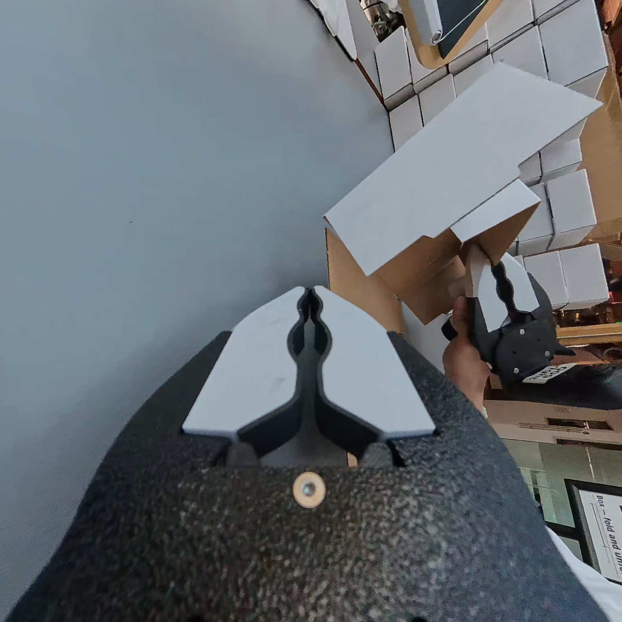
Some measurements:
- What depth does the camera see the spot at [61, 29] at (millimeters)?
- ~97 mm
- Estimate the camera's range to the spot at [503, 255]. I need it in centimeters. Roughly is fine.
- ~26 cm
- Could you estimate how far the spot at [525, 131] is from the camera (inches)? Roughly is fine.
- ~4 in
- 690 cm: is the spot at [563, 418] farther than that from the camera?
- no
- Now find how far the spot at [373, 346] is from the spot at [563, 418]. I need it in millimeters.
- ~5567 mm
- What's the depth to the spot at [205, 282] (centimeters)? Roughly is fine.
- ~13 cm
